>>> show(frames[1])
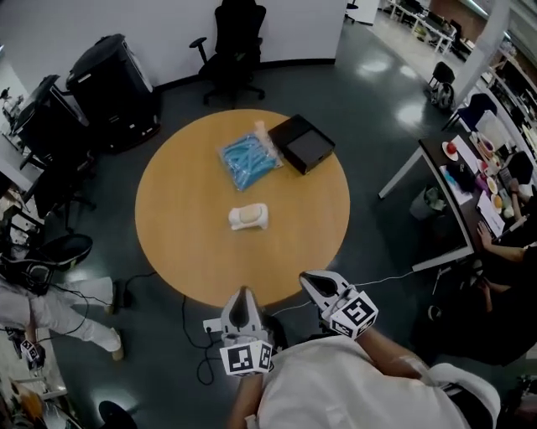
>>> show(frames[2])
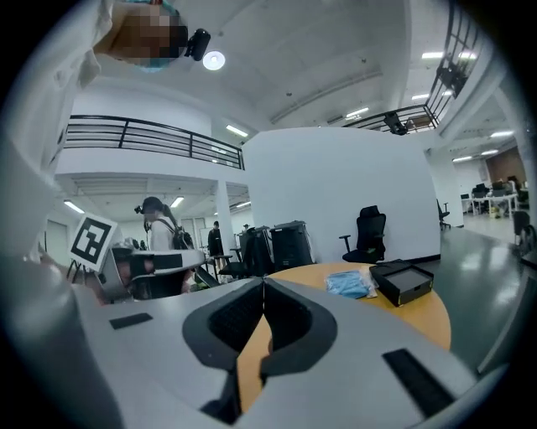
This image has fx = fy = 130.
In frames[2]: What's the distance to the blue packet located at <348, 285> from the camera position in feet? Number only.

1.6

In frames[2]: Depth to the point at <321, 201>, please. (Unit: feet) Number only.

7.1

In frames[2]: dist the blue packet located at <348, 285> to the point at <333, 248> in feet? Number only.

5.8

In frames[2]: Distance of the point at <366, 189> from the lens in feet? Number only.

5.6

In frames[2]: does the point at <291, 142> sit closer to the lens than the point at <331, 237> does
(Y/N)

N

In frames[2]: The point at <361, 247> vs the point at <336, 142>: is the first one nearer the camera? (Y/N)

Y

